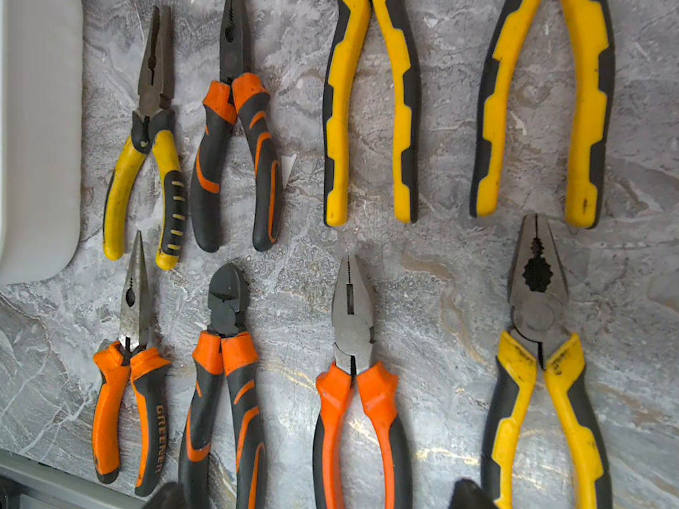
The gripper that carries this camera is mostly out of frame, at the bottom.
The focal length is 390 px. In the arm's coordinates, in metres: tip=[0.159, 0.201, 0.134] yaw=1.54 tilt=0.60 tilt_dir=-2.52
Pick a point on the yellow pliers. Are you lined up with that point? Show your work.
Yellow pliers: pixel (534, 344)
Spot straight below the gripper: (414, 383)
Error right in the image ≈ 0.057 m
Error up in the image ≈ 0.025 m
Image right, in the arm's axes = (cos(yaw), sin(yaw)) = (cos(1.54), sin(1.54)) = (0.031, 1.000)
Image up, in the arm's axes = (-sin(yaw), cos(yaw)) = (-1.000, 0.031)
Move = error right × image right + error up × image up = 0.057 × (0.031, 1.000) + 0.025 × (-1.000, 0.031) = (-0.023, 0.058) m
New position = tip + move = (0.159, 0.201) + (-0.023, 0.058) = (0.136, 0.259) m
Distance to move = √((-0.023)² + 0.058²) = 0.062 m
Lined up (within 0.02 m)? 0.062 ≥ 0.02, so no
